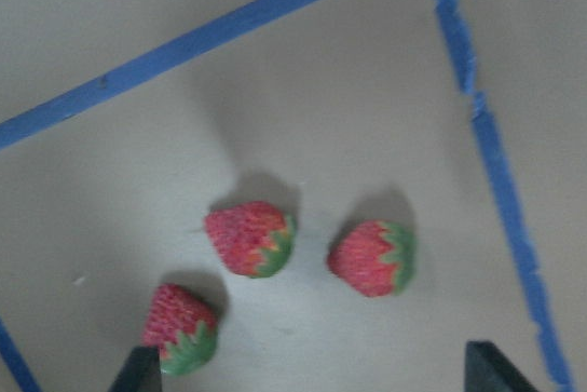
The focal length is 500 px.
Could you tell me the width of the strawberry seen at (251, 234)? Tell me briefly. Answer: That'd be about 33 millimetres.
